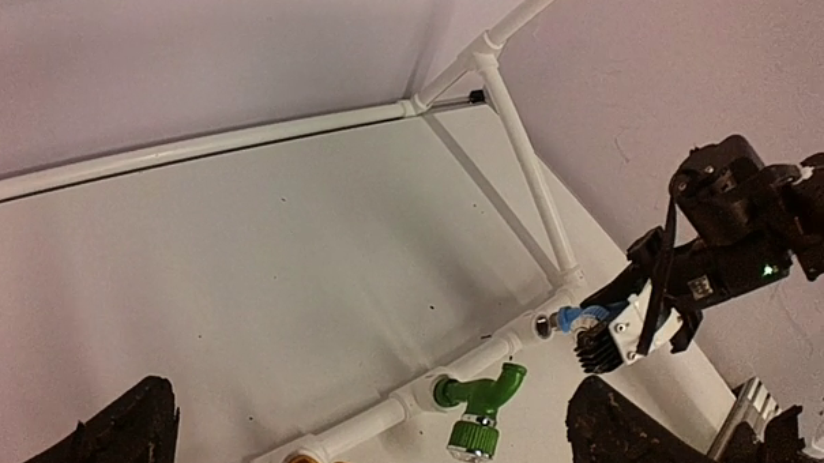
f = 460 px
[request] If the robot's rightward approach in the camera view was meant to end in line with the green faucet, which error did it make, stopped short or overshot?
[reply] Stopped short
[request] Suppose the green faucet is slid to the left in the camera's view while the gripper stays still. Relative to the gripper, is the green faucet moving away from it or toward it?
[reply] Toward it
